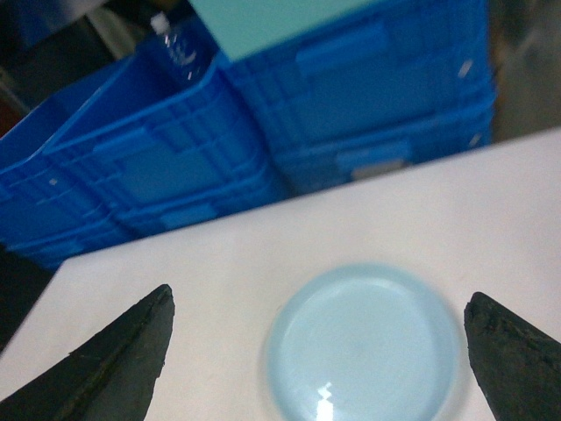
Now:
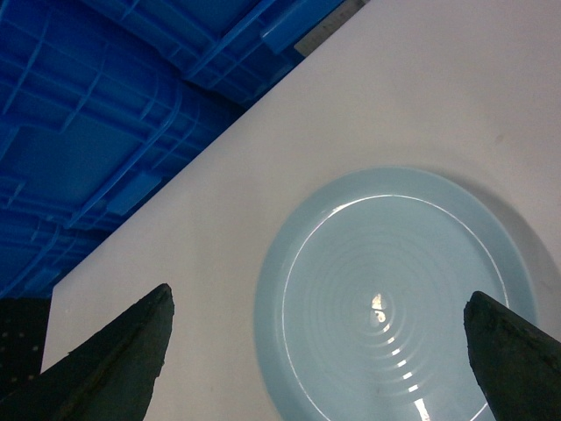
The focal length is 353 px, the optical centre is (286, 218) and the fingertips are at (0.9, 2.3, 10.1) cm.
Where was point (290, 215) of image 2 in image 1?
[316, 276]
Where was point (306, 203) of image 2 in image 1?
[330, 272]
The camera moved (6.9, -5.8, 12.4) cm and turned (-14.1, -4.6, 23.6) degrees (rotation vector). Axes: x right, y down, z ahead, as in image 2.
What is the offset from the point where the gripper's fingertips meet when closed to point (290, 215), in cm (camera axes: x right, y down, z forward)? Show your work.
Same point in image 1: (316, 276)
Lens distortion: small
Without the rotation = (316, 276) rotated by (14.1, 4.6, -23.6) degrees = (347, 168)
Disparity in x = 347 - 290 = 57 px
Pixels from centre = 347 - 286 = 61 px
Depth = (focal length * move right - pixels from centre * move ahead) / disparity = (353 * 6.9 - 61 * 12.4) / 57 = (2435.7 - 756.4) / 57 = 1679.3 / 57 = 29.5 cm
Right of the camera = (x - centre x) * depth / focal length = (290 - 286) * 29.5 / 353 = 0.3 cm
Down from the camera = (y - centre y) * depth / focal length = (215 - 218) * 29.5 / 353 = -0.3 cm
Offset = (right, down, depth) - fingertips = (0.3, -0.3, 29.5) - (0.9, 2.3, 10.1) = (-0.6, -2.6, 19.4) cm
Would the fingertips close on that exact spot? no
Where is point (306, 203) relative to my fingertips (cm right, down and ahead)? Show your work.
Same point in image 1: (330, 272)
Lens distortion: small
Without the rotation = (330, 272) rotated by (14.1, 4.6, -23.6) degrees = (359, 159)
Disparity in x = 359 - 306 = 53 px
Pixels from centre = 359 - 286 = 73 px
Depth = (focal length * move right - pixels from centre * move ahead) / disparity = (353 * 6.9 - 73 * 12.4) / 53 = (2435.7 - 905.2) / 53 = 1530.5 / 53 = 28.9 cm
Right of the camera = (x - centre x) * depth / focal length = (306 - 286) * 28.9 / 353 = 1.6 cm
Down from the camera = (y - centre y) * depth / focal length = (203 - 218) * 28.9 / 353 = -1.2 cm
Offset = (right, down, depth) - fingertips = (1.6, -1.2, 28.9) - (0.9, 2.3, 10.1) = (0.7, -3.5, 18.8) cm
Would the fingertips close on that exact spot? no
